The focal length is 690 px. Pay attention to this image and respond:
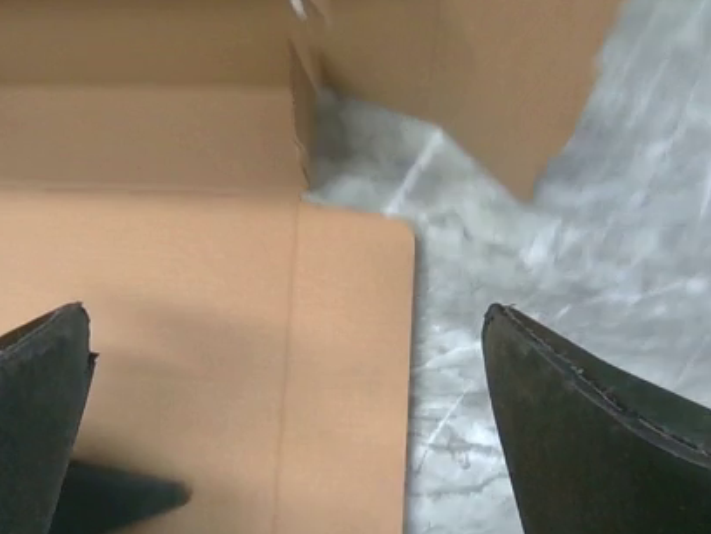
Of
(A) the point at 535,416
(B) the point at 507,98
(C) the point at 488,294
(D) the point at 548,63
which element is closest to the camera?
(A) the point at 535,416

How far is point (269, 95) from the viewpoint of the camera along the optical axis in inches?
13.66

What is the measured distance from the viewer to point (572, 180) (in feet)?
1.084

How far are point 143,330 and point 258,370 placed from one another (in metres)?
0.060

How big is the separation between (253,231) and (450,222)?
95 millimetres

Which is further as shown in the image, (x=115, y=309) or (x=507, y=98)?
(x=115, y=309)

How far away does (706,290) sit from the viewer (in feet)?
1.043

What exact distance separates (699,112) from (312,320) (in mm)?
209

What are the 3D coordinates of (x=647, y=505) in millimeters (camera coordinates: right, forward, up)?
(33, 81, -27)

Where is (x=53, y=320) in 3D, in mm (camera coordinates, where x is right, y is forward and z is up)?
(-58, 128, -10)

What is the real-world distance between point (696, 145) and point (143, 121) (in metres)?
0.272

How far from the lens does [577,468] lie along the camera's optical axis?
10.2cm

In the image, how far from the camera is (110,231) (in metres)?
0.338

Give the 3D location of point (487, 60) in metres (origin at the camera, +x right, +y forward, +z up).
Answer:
(0.050, 0.262, 0.079)

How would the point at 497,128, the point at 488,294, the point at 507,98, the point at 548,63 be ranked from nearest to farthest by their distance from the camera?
the point at 548,63 < the point at 507,98 < the point at 497,128 < the point at 488,294

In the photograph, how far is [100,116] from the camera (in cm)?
35.0

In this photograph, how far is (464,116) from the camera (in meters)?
0.312

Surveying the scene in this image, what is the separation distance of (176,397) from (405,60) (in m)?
0.186

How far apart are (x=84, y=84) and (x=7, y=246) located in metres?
0.094

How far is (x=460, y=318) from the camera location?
0.321 metres

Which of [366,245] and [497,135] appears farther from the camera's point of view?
[366,245]

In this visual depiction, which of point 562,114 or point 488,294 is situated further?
point 488,294

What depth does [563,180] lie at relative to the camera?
1.085ft
